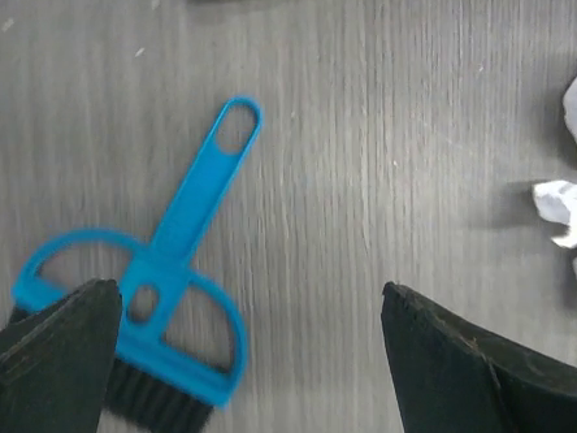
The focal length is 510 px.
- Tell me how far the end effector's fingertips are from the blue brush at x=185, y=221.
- Estimated at 84 millimeters.
